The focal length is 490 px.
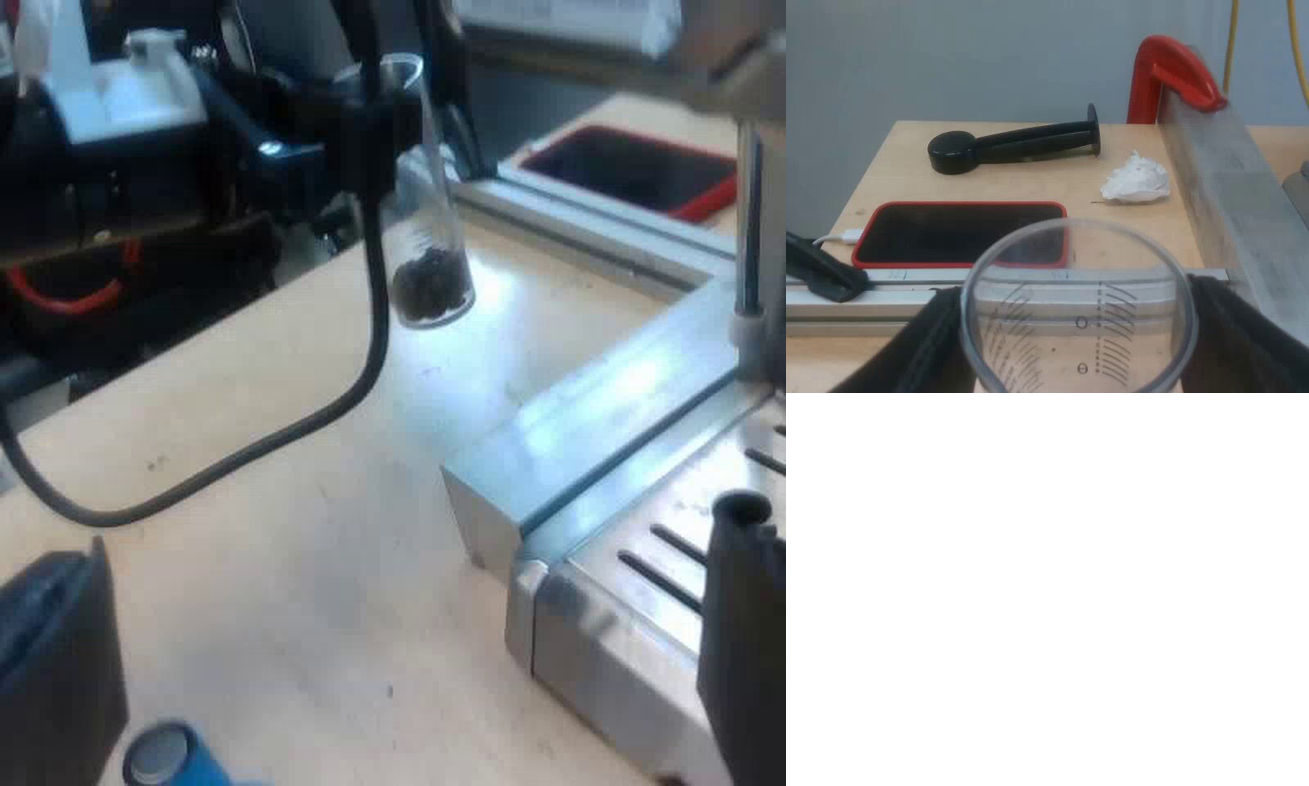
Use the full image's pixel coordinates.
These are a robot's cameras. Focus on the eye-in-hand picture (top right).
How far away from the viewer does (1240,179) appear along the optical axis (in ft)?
1.141

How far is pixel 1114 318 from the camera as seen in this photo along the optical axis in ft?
0.472

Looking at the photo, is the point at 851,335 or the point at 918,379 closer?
the point at 918,379

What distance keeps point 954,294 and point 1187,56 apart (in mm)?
385

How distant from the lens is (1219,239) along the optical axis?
317mm

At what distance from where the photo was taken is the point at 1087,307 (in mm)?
146

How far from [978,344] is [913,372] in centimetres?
2.3

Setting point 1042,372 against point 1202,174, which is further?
point 1202,174

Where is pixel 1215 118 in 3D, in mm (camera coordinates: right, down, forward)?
(136, -76, 420)

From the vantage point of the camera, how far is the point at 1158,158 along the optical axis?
0.460 m

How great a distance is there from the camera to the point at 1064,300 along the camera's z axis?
14.5 centimetres

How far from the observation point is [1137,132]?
0.498m

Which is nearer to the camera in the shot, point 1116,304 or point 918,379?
point 918,379

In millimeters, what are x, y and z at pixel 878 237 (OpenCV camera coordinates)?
(-124, 20, 351)

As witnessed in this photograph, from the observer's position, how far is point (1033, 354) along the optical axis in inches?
5.89

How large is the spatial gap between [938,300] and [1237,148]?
325 millimetres

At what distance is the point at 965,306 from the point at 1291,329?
0.196 m
